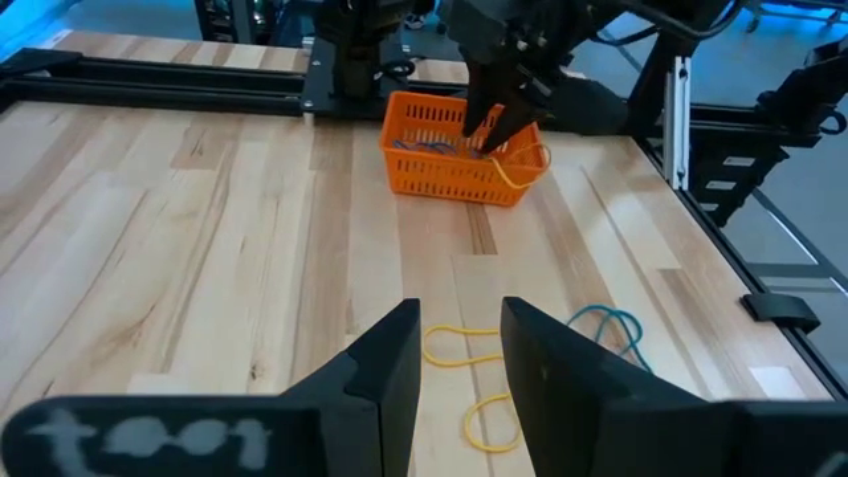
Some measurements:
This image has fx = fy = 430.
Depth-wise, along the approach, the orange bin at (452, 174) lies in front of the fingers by 30.2 centimeters.
